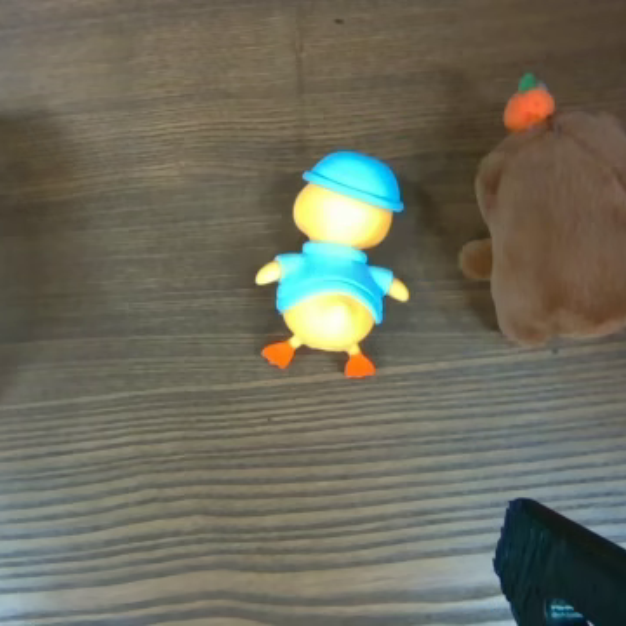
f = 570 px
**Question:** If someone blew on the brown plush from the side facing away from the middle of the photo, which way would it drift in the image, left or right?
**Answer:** left

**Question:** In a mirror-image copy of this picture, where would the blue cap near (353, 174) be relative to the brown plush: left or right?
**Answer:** right

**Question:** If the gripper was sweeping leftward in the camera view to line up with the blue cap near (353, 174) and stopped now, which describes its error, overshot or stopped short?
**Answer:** overshot

